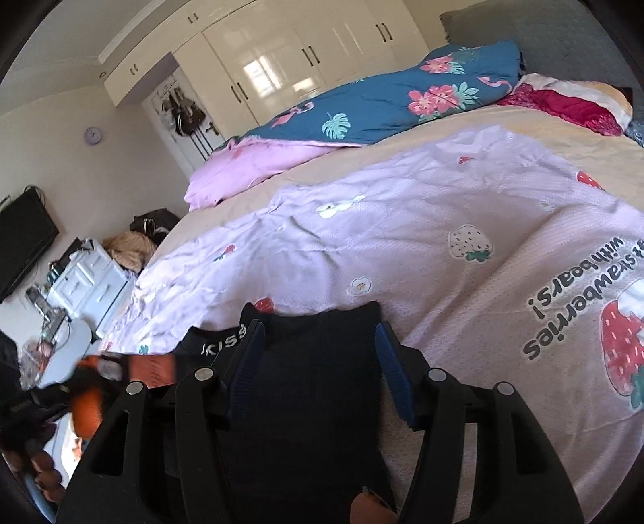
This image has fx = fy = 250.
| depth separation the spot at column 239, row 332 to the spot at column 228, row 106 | 173 cm |
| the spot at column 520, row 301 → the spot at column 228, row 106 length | 277 cm |
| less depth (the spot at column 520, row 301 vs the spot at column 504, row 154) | The spot at column 520, row 301 |
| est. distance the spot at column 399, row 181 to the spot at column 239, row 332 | 37 cm |
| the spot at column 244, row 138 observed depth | 109 cm |
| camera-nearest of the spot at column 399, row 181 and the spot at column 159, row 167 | The spot at column 399, row 181 |
